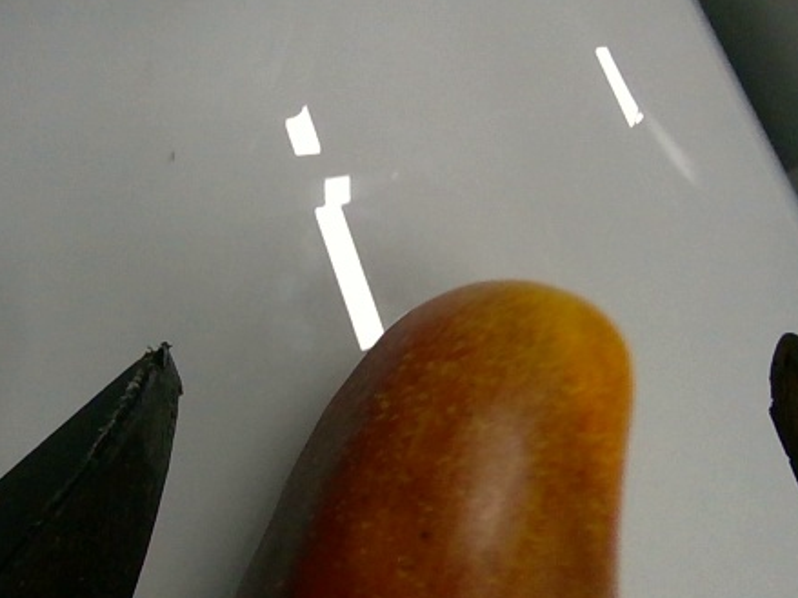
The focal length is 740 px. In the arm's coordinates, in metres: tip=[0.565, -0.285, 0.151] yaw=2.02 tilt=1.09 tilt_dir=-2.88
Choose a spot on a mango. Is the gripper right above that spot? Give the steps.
Mango: pixel (451, 495)
Spot straight below the gripper: (408, 416)
Error right in the picture ~ 0.007 m
Error up in the picture ~ -0.013 m
Picture right, in the arm's axes = (cos(yaw), sin(yaw)) = (cos(2.02), sin(2.02)) = (-0.434, 0.901)
Picture up, in the arm's axes = (-sin(yaw), cos(yaw)) = (-0.901, -0.434)
Move = error right * picture right + error up * picture up = 0.007 * (-0.434, 0.901) + (-0.013) * (-0.901, -0.434) = (0.009, 0.012) m
Target = tip + move = (0.565, -0.285) + (0.009, 0.012) = (0.574, -0.273) m
Length of the move = sqrt(0.009**2 + 0.012**2) = 0.015 m
Lined up (within 0.02 m)? 0.015 < 0.02, so yes
